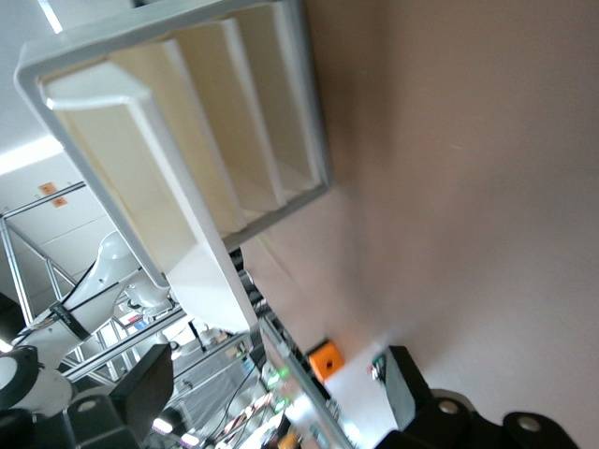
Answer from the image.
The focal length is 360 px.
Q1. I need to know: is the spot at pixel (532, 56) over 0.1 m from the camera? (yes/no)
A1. Yes

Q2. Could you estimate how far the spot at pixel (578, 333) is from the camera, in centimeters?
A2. 30.8 cm

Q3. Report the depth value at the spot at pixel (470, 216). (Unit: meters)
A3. 0.349 m

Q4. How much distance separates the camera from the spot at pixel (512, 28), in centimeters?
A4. 23.7 cm

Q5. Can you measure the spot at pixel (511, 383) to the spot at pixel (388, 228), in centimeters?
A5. 23.1 cm

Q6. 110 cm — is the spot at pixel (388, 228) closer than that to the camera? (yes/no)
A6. Yes

